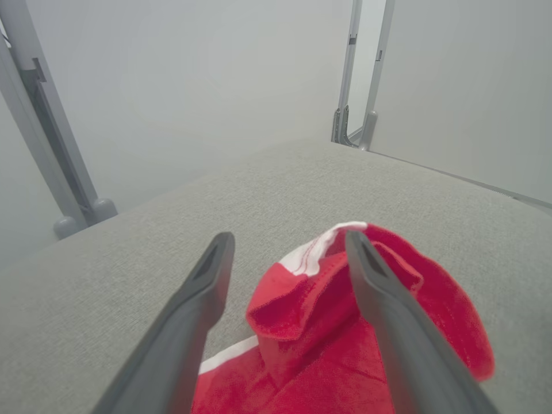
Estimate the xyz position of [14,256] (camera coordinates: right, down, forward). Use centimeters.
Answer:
(-46.6, 8.8, 51.4)

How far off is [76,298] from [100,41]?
471 millimetres

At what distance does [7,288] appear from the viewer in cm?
24.1

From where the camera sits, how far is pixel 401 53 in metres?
0.910

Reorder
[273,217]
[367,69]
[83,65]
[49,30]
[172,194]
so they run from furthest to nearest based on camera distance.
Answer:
1. [367,69]
2. [83,65]
3. [49,30]
4. [172,194]
5. [273,217]

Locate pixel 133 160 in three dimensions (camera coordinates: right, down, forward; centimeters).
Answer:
(-30.7, -10.0, 63.6)

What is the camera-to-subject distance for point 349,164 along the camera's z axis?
484 mm

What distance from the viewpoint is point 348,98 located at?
1.169 metres

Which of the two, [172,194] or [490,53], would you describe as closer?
[172,194]

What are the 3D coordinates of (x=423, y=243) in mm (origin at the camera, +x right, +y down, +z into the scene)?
(165, 41, 305)

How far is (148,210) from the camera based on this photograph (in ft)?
1.127

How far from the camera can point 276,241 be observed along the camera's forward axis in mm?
291

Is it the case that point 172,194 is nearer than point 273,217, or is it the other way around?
point 273,217

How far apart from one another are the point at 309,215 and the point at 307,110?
806mm

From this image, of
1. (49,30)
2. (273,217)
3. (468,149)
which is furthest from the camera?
(468,149)

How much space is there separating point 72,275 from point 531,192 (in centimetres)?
108.9

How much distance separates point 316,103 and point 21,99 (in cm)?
85.8

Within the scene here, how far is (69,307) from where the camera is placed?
8.75 inches

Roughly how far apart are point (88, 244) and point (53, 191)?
1.113ft

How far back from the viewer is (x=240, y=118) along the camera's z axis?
0.823 metres

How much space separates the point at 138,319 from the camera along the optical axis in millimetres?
212

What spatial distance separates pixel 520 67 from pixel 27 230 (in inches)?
47.20

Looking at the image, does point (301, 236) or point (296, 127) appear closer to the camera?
point (301, 236)
